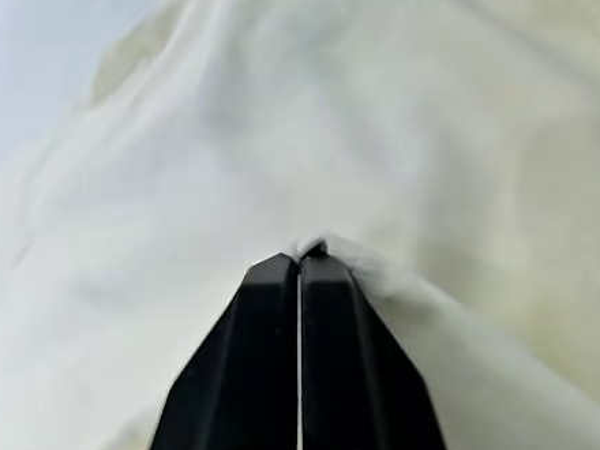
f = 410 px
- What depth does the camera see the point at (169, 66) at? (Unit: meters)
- 0.267 m
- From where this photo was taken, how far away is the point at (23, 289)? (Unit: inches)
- 10.6 in
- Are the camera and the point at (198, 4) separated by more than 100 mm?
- yep
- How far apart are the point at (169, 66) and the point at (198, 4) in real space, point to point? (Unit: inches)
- 1.8 in
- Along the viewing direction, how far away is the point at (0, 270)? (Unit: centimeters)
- 30.6 cm
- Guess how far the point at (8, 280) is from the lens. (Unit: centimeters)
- 29.2 cm
